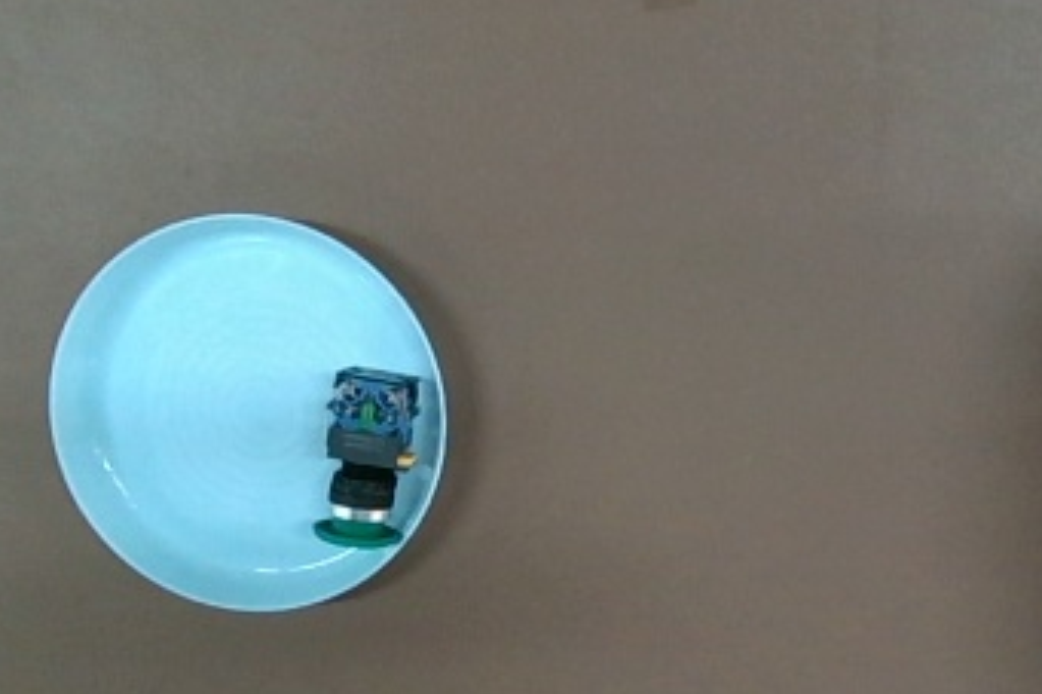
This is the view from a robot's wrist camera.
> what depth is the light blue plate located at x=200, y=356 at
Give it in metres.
0.551 metres
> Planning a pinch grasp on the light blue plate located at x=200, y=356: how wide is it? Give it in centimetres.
18.3 centimetres
